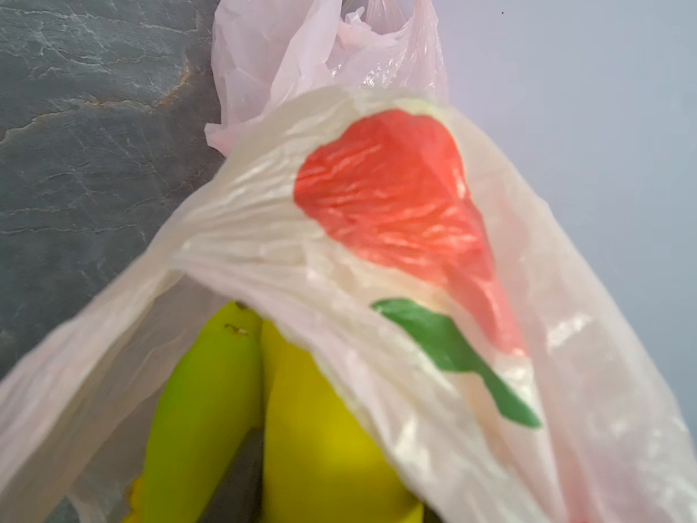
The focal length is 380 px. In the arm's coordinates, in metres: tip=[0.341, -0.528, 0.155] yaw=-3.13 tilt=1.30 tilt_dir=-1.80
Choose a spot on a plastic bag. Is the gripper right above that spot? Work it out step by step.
Plastic bag: pixel (287, 48)
Spot straight below the gripper: (145, 518)
Error right in the image ~ -0.016 m (measured in the arm's xy plane; from this camera angle, the point appears right of the landing spot)
Error up in the image ~ 0.243 m
Image right, in the arm's axes = (cos(yaw), sin(yaw)) = (cos(-3.13), sin(-3.13)) = (-1.000, -0.012)
Image up, in the arm's axes = (-sin(yaw), cos(yaw)) = (0.012, -1.000)
Move = error right * image right + error up * image up = -0.016 * (-1.000, -0.012) + 0.243 * (0.012, -1.000) = (0.019, -0.243) m
Target = tip + move = (0.341, -0.528) + (0.019, -0.243) = (0.360, -0.771) m
Length of the move = sqrt(0.019**2 + (-0.243)**2) = 0.244 m
Lined up (within 0.02 m)? 0.244 >= 0.02, so no
